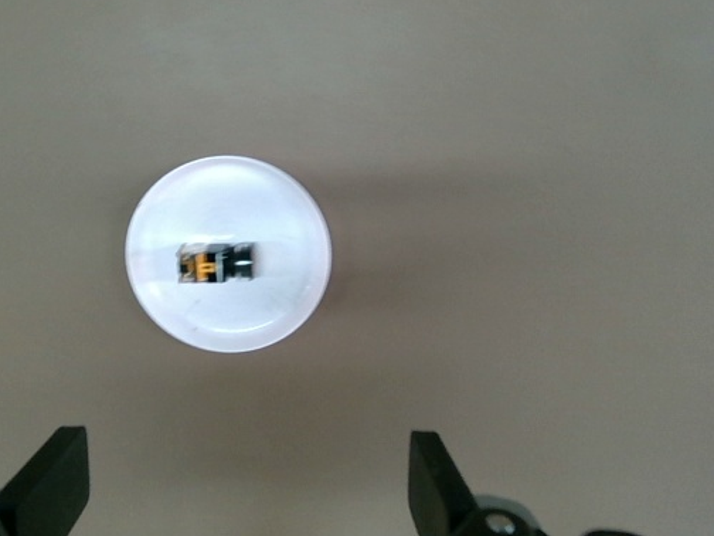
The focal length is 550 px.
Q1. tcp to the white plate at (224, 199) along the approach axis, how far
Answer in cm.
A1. 34.4 cm

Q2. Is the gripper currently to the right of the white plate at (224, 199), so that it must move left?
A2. Yes

